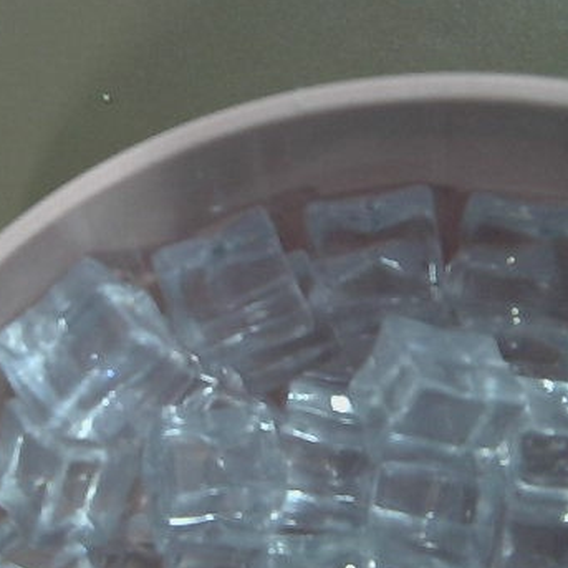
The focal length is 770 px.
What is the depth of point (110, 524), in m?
0.157
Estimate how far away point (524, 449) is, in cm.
14.3
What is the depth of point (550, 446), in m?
0.142
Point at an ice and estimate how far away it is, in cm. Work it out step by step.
Location: (93, 358)
Opposite edges: (37, 411), (156, 306)
Size in pixels = √((156 - 37)² + (411 - 306)²) = 159 px
Actual size ≈ 3.0 cm
Depth = focal length × actual size / size in pixels = 770 × 3.0 / 159 = 14.5 cm
